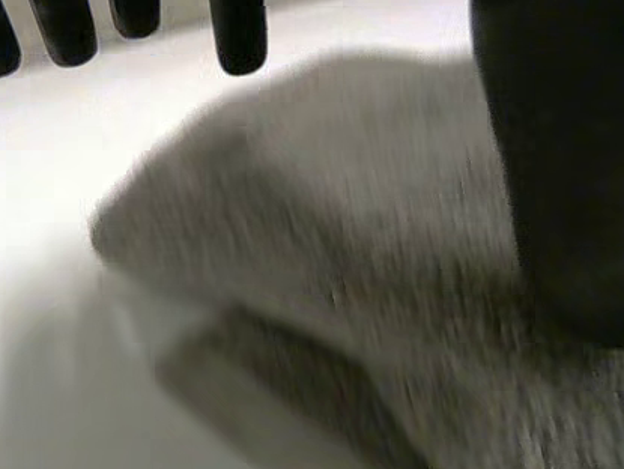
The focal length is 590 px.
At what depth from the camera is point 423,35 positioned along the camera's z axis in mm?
633

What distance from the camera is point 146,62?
57.9 cm

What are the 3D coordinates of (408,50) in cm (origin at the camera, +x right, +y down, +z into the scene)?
(9.5, -18.5, 60.1)

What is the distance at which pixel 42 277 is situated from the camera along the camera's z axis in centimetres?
28.9

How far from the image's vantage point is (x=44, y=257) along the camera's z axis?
0.990 ft

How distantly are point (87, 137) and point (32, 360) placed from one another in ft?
0.753

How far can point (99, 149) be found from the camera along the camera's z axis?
40.9cm

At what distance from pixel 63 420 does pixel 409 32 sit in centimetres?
54.4

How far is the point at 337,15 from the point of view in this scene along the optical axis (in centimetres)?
68.7

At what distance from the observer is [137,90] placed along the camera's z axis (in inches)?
19.97

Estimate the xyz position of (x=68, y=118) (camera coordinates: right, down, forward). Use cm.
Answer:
(-20.2, -9.7, 46.8)

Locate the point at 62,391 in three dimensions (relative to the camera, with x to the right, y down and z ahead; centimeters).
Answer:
(-10.2, 6.4, 23.2)

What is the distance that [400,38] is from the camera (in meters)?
0.626

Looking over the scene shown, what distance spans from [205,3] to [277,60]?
6.54 inches

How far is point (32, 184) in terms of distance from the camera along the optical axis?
0.374 m
